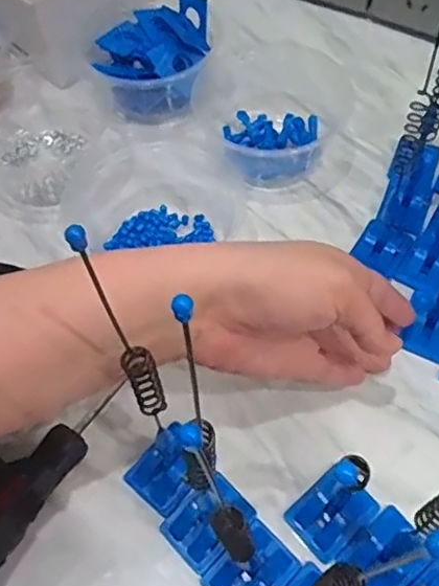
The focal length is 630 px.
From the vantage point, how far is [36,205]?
47.4 cm

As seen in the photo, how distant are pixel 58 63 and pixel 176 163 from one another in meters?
0.136

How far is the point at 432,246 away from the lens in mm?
425

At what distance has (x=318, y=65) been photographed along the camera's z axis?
0.483 metres

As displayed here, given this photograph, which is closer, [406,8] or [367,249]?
[367,249]

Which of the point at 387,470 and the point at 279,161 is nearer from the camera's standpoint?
the point at 387,470

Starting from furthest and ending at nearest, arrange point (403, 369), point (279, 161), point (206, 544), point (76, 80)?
1. point (76, 80)
2. point (279, 161)
3. point (403, 369)
4. point (206, 544)

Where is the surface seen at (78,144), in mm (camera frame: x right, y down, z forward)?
(-110, -116, 494)

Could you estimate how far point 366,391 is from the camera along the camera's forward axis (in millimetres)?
392

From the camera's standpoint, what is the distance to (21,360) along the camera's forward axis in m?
0.259

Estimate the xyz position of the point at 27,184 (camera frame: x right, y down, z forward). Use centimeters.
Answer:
(-14.5, -8.2, 48.0)

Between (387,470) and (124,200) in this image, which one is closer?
(387,470)

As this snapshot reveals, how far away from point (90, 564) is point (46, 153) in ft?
0.974

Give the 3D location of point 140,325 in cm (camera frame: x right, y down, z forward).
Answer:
(-3.3, 1.4, 26.9)

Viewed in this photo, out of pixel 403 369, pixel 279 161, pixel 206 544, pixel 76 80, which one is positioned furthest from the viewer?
pixel 76 80

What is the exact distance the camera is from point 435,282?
16.53 inches

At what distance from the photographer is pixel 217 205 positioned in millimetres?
469

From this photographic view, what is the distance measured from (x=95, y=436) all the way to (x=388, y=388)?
0.594 feet

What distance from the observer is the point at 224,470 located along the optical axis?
1.203 feet

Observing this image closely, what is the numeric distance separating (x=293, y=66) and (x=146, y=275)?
0.952 feet

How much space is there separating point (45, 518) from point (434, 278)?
283 mm

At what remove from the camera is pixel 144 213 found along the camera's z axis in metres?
0.455

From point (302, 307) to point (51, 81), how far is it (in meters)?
0.350
